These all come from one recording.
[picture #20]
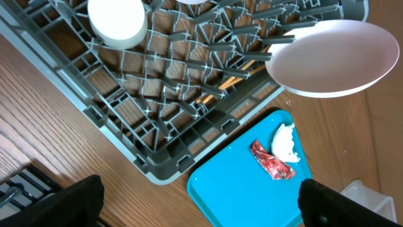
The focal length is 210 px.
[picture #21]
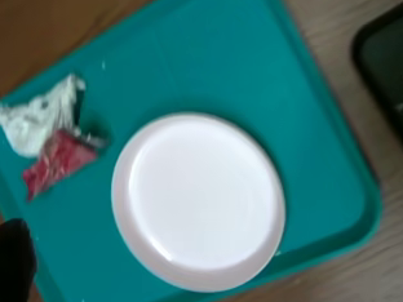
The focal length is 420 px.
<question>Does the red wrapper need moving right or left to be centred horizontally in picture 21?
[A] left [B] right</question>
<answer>[B]</answer>
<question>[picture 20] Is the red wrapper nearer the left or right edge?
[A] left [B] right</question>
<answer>[B]</answer>
